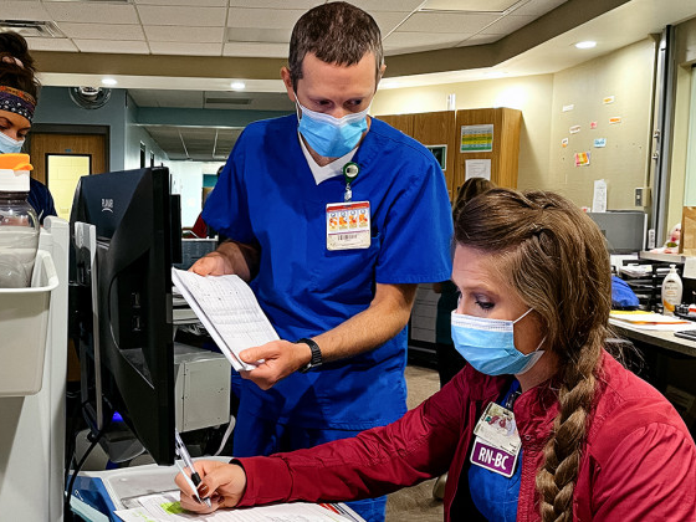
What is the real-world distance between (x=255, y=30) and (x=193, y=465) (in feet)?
18.5

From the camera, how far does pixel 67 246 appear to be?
80cm

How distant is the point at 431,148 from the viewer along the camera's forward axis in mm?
6791

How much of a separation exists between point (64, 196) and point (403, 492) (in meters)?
6.87

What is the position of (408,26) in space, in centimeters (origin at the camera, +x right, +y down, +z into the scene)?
(48, -186, 584)

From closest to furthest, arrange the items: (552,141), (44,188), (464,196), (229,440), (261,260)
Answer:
(261,260) → (44,188) → (229,440) → (464,196) → (552,141)

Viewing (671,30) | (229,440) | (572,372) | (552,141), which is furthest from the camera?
(552,141)

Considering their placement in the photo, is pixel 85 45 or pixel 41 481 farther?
pixel 85 45

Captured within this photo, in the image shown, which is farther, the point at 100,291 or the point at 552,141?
the point at 552,141

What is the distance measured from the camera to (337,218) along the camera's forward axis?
1.39m

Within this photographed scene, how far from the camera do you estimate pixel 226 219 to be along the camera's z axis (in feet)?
5.00

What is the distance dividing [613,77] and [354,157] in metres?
4.63

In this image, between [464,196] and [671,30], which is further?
[671,30]

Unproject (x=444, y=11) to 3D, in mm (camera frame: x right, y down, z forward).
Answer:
(707, -1835, 5420)

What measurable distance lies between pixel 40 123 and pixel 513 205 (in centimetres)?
859

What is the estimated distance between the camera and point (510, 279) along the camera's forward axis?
1.09 meters

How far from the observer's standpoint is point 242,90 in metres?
7.78

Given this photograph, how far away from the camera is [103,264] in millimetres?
900

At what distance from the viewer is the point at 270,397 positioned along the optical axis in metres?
1.40

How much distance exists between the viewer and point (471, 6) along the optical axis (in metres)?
5.31

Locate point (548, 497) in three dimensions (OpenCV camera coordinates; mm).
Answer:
(271, 320, 1000)

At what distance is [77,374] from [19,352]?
1.79 feet

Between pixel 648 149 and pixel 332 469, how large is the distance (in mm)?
4522
